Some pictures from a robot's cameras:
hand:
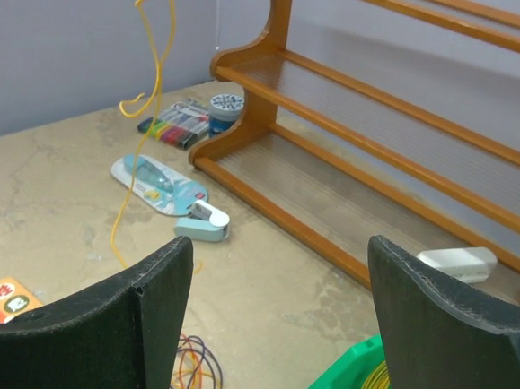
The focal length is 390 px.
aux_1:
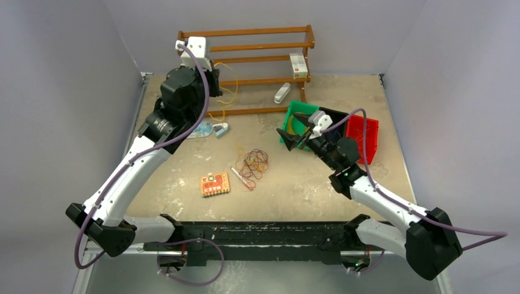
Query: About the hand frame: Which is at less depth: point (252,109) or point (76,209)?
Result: Point (76,209).
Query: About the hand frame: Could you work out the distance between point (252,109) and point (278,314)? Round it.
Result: Approx. 35 centimetres.
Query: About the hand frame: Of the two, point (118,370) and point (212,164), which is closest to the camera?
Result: Point (118,370).
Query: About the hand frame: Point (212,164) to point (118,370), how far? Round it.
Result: Approx. 52 centimetres.
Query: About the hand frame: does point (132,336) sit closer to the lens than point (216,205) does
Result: Yes.
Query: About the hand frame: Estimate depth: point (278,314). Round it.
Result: Approx. 43 centimetres.
